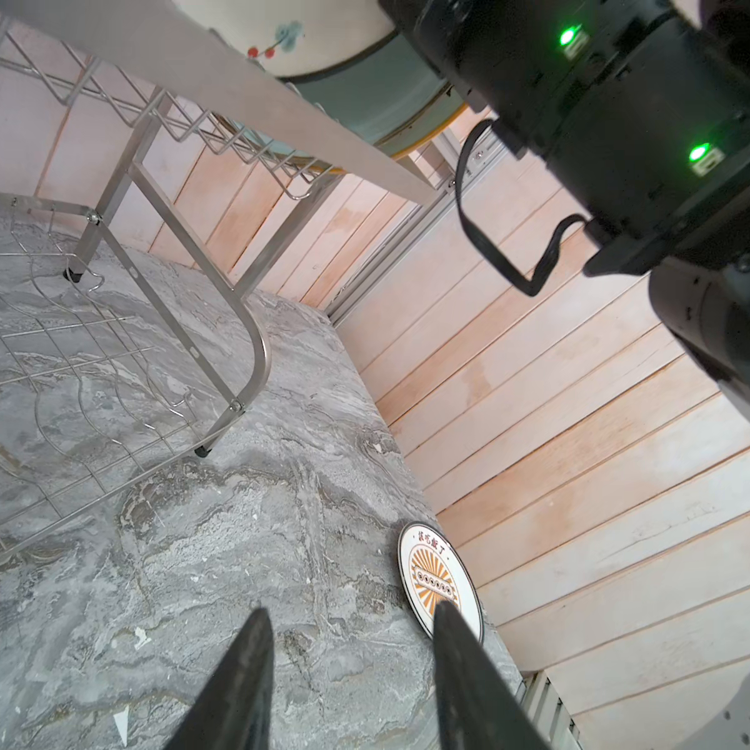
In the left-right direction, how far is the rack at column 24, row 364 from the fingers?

Should be 283mm left.

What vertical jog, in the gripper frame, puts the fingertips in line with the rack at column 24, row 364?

Move 61mm down.

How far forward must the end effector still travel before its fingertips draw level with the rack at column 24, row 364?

266mm ahead.

